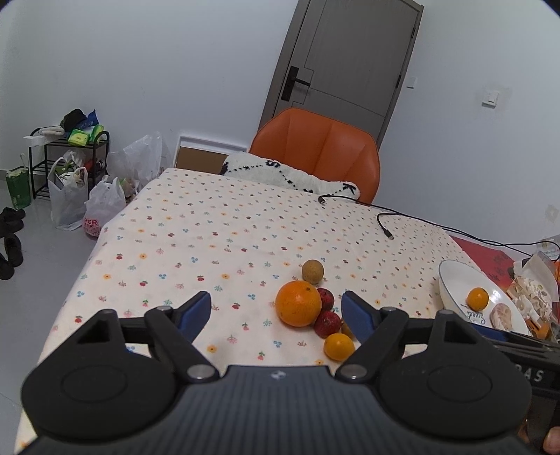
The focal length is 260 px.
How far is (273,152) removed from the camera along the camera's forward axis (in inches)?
35.78

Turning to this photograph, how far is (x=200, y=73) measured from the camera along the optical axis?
1.327 meters

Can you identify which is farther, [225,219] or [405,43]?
[405,43]

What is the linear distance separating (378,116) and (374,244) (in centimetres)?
158.3

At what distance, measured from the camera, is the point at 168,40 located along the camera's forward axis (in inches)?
45.67

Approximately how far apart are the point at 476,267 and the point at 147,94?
1818mm

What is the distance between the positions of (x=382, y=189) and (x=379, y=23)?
47.79 inches

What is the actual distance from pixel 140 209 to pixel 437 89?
165.7cm

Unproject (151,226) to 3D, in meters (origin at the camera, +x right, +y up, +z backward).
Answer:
(-0.154, 0.009, -0.290)

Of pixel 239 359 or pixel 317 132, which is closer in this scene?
pixel 239 359

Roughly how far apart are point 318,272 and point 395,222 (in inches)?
14.37

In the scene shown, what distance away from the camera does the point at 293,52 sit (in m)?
1.330

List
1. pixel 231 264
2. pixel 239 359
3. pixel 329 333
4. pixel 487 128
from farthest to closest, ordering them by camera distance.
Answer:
pixel 487 128
pixel 231 264
pixel 329 333
pixel 239 359

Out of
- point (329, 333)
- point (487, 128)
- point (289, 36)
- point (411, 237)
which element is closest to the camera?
point (329, 333)

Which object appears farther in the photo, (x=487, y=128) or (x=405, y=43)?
(x=405, y=43)

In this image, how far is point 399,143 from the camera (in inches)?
60.36

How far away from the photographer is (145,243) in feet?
0.851

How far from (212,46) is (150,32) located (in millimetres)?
434

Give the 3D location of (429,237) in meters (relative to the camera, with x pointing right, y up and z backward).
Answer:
(0.355, -0.007, -0.538)

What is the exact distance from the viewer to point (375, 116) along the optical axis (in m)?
1.627

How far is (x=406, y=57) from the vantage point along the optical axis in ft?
4.555

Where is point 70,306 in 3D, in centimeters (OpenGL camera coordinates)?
(-17.4, -6.0, -16.0)

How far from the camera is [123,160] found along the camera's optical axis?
4.197ft
